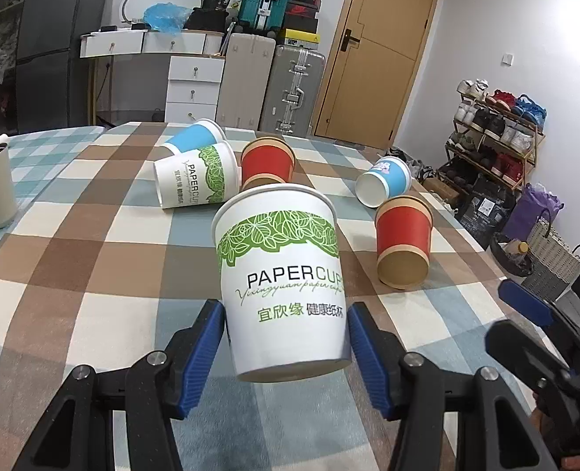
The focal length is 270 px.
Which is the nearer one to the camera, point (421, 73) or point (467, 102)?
point (467, 102)

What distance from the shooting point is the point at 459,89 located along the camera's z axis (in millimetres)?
1601

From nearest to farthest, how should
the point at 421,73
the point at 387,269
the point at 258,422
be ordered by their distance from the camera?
the point at 258,422
the point at 387,269
the point at 421,73

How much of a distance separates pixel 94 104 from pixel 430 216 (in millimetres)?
2353

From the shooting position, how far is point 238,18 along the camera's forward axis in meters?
1.38

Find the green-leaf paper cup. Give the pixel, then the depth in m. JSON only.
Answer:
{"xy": [281, 276], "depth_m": 0.115}

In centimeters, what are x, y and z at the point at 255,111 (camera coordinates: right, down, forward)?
(-23.6, -85.1, 171.5)

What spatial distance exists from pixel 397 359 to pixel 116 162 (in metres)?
0.44

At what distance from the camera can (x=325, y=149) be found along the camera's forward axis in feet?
1.94

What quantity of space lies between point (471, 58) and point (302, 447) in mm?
2972

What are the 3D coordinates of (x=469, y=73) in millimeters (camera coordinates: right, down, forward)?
(1692, -1522, 1783)

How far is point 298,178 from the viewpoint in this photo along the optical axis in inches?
16.68

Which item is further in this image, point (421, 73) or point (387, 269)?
point (421, 73)

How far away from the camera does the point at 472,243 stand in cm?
39.0

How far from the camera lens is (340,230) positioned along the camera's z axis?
1.076 feet

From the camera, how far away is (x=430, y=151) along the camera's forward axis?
93.30 inches

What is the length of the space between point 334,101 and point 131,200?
2482 millimetres

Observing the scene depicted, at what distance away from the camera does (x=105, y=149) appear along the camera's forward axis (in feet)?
1.26
